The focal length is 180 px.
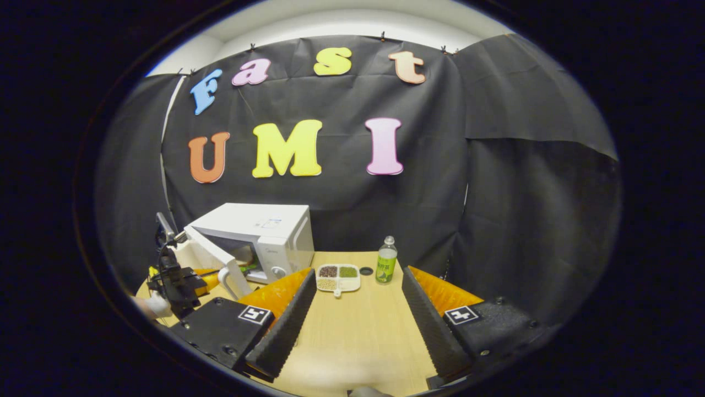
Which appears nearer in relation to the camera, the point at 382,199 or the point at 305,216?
the point at 305,216

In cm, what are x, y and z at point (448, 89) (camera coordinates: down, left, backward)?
(-67.0, -49.4, -64.3)

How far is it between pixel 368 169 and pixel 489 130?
0.617 m

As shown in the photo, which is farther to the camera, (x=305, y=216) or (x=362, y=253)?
(x=362, y=253)

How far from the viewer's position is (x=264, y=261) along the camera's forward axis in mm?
423

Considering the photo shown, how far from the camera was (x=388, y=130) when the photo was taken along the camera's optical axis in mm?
734

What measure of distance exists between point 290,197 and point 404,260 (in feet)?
2.367

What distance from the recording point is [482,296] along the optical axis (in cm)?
59.1

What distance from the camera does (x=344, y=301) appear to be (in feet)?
1.557

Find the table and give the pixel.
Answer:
(358, 342)

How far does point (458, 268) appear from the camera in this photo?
819mm

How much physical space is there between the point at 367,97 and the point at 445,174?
22.13 inches

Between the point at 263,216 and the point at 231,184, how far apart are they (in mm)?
440

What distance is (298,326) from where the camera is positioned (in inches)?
3.27

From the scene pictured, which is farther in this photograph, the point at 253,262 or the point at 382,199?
the point at 382,199

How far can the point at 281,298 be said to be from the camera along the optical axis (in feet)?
0.311

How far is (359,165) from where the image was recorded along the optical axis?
0.794 metres

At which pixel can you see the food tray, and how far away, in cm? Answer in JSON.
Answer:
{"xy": [338, 278], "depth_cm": 58.1}

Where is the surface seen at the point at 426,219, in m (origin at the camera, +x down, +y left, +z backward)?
(0.099, -0.365, -0.846)

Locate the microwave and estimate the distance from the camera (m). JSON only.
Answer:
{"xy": [259, 231], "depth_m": 0.451}
